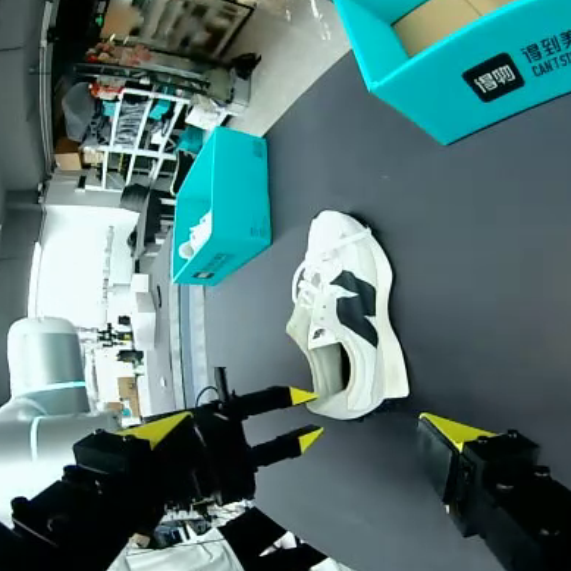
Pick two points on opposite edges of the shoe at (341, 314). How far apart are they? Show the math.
Actual size ≈ 12.4 cm
Endpoints: (290, 322), (387, 308)
Size in the image = √((387 − 290)² + (322 − 308)²) = 98 px
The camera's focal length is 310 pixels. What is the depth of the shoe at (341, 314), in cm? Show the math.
Depth = focal length × actual size ÷ size in the image = 310 × 12.4 ÷ 98 = 39.2 cm
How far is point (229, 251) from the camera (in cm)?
66.5
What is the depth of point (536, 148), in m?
0.226
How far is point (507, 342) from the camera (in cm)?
26.7
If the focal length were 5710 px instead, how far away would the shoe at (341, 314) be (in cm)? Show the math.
Depth = focal length × actual size ÷ size in the image = 5710 × 12.4 ÷ 98 = 722.5 cm
